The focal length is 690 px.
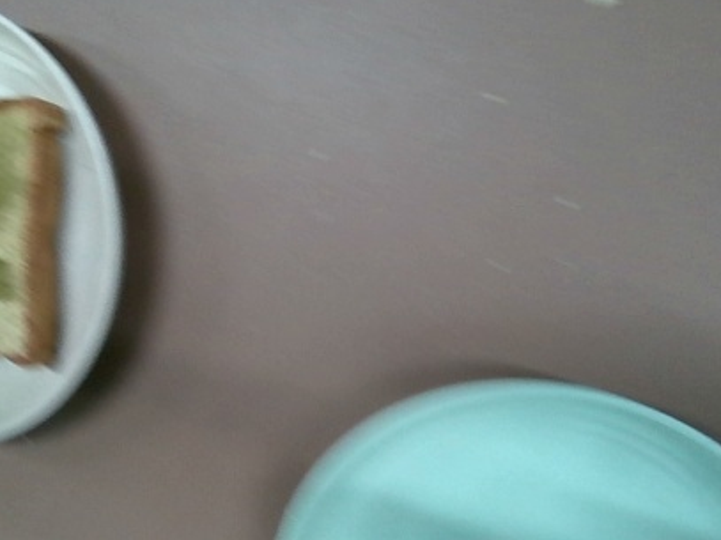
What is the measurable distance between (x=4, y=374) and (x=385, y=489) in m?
0.183

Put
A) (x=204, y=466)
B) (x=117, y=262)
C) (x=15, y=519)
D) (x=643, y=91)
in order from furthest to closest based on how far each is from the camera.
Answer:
(x=15, y=519) → (x=204, y=466) → (x=117, y=262) → (x=643, y=91)

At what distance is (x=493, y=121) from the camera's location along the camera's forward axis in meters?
0.260

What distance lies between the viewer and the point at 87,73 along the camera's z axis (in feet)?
0.964

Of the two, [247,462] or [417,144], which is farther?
[247,462]

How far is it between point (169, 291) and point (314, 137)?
0.091m

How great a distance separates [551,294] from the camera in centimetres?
26.0

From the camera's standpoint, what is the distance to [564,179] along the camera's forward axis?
10.08 inches

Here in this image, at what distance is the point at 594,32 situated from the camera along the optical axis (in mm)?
251

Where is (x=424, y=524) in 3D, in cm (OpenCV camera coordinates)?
(2.5, 10.2, 27.0)

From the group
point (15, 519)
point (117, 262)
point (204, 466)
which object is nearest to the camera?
point (117, 262)

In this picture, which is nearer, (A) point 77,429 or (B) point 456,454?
(B) point 456,454

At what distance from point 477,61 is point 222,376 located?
0.162m

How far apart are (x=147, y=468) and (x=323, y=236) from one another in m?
0.136

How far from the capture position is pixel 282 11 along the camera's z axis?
0.273m

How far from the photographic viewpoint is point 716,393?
0.822 ft

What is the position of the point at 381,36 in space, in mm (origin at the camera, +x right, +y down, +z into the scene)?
(7, -88, 266)

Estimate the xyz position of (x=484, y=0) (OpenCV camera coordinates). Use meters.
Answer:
(0.044, -0.096, 0.257)

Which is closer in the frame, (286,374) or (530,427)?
(530,427)

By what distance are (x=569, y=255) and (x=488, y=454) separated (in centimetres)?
8.0

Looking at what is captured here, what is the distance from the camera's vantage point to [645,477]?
25.1 centimetres

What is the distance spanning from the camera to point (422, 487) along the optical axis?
0.268 m

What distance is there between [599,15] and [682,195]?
6.9 centimetres
